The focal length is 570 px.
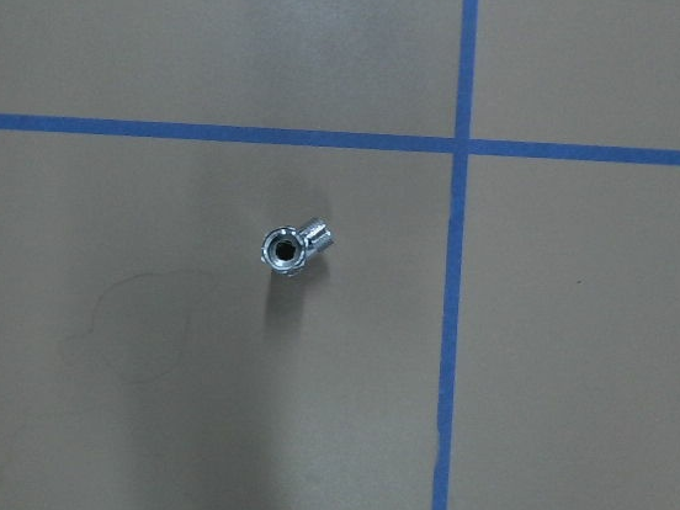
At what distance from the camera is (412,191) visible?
373mm

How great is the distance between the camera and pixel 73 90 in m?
0.360

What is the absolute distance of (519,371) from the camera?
1.224 ft

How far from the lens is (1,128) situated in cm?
35.5

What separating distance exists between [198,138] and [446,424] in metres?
0.244

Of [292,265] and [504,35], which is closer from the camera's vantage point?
[292,265]

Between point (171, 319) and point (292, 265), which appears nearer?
point (292, 265)

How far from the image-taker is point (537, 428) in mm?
372

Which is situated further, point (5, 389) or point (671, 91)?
point (671, 91)

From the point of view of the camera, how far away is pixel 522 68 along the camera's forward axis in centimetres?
38.3

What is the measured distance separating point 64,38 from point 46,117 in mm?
53

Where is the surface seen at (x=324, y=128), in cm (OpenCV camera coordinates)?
(-1.0, -8.2, 37.1)

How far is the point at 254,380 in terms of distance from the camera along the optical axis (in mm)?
360

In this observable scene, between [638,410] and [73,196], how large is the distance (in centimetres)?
39.2

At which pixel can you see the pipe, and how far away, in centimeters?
(295, 246), 32.8 centimeters

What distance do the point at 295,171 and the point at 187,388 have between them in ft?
0.508

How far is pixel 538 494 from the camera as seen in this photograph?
37.1cm

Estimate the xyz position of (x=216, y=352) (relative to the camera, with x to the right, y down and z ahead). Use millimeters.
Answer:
(-79, 63, 359)
